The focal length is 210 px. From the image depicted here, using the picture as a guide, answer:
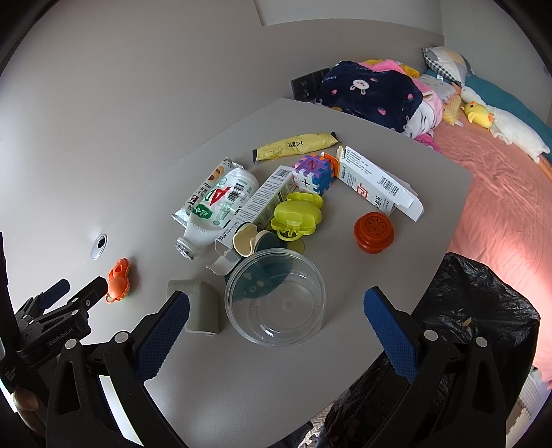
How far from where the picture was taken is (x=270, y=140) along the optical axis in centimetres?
37.9

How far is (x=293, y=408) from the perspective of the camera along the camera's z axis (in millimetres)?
150

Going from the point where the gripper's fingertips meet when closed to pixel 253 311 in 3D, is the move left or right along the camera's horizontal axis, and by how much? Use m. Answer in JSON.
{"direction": "left", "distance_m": 0.026}

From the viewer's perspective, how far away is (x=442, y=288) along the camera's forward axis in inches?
11.99

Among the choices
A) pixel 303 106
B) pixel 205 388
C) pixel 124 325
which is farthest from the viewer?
pixel 303 106

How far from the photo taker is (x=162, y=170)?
41.0cm

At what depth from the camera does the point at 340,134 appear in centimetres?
34.5

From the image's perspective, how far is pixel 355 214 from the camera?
9.81 inches

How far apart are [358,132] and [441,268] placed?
288 mm

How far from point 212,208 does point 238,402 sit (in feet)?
0.782

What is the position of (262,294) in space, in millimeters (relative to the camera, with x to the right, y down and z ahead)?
(-15, 68, 223)

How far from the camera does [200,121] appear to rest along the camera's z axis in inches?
15.98

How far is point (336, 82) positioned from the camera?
0.459 metres

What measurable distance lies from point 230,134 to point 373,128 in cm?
30.3

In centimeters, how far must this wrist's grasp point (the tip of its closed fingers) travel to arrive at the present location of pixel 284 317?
9.1

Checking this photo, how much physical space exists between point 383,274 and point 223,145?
0.382 m

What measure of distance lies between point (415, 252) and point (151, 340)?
0.825 ft

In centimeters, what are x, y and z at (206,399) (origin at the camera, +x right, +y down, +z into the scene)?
(-7.5, 18.2, 16.6)

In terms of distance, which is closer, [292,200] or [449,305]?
[292,200]

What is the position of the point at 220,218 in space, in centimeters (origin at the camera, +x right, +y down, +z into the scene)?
(-7.0, -1.7, 26.0)

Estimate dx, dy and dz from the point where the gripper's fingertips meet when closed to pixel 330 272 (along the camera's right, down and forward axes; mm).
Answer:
(58, 7, 90)

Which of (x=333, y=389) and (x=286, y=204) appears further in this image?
(x=286, y=204)

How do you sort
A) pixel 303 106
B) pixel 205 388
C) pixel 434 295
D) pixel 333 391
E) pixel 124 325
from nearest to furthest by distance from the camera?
pixel 333 391, pixel 205 388, pixel 124 325, pixel 434 295, pixel 303 106

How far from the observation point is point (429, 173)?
256mm

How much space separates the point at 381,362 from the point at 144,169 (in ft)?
1.813

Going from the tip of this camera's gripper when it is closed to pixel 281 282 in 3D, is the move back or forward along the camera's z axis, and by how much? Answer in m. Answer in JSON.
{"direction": "forward", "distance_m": 0.097}

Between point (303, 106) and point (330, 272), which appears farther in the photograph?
point (303, 106)
